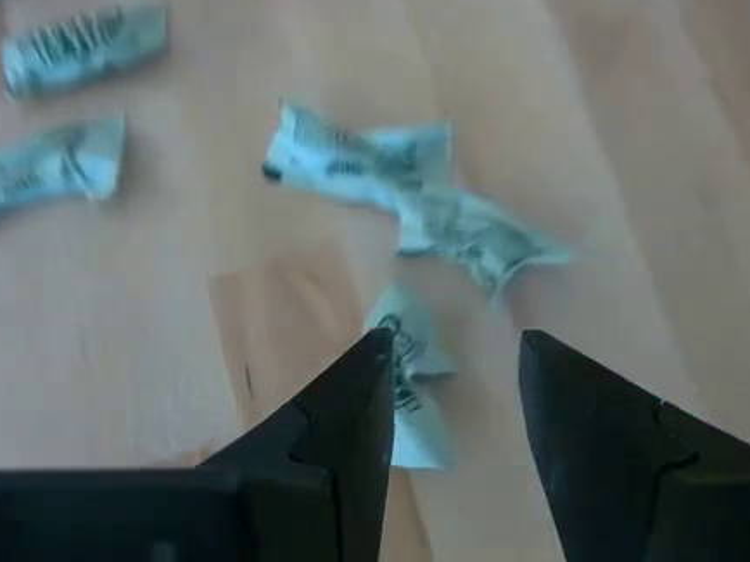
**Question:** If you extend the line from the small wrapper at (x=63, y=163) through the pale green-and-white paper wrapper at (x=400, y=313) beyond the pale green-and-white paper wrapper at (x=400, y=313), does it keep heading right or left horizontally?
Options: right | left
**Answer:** right

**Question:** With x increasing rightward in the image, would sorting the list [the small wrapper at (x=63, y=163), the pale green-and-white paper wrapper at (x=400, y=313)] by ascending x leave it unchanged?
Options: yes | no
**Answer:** yes

